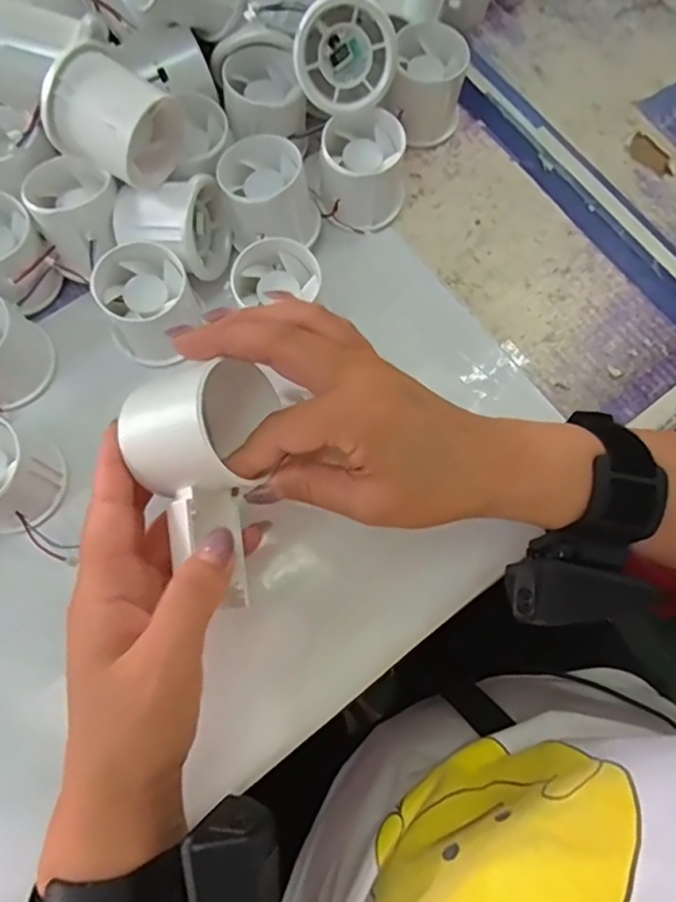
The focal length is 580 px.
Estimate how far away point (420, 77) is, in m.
0.369
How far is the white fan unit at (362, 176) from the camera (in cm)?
37.1
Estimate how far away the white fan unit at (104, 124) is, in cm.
31.6
